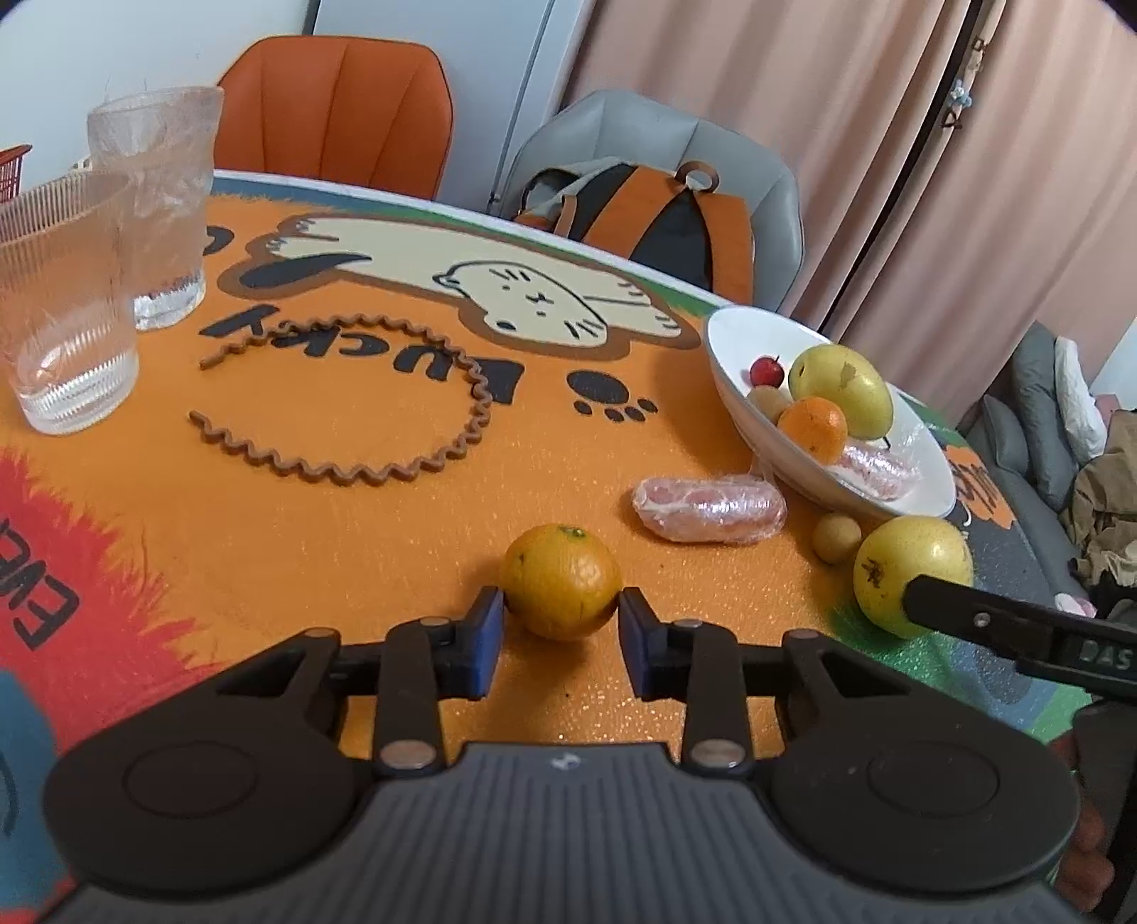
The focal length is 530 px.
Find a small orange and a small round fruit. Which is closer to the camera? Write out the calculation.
Small orange: at (561, 588), depth: about 14.9 cm
Small round fruit: at (838, 537), depth: about 23.8 cm
Compare the depths: 14.9 < 23.8
Answer: small orange
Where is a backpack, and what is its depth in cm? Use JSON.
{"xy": [656, 212], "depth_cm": 66.9}
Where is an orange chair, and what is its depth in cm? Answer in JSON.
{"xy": [337, 114], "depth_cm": 74.0}
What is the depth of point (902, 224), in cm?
122.0
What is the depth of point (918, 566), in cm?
19.4
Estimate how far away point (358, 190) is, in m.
0.43
